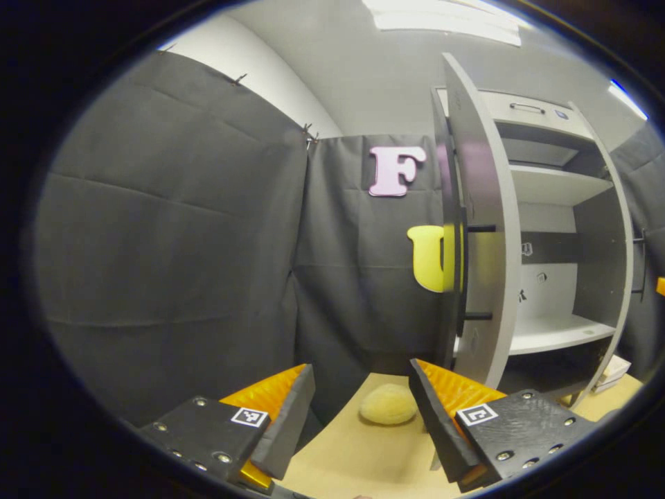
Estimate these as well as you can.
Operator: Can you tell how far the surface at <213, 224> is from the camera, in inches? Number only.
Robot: 27.3
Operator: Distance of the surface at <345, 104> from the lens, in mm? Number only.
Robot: 2303
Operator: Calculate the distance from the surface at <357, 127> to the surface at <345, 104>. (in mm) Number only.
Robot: 572
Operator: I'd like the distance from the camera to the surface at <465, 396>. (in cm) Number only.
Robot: 7.5
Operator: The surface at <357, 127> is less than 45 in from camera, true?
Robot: No.
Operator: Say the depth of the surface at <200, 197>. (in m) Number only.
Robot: 0.640
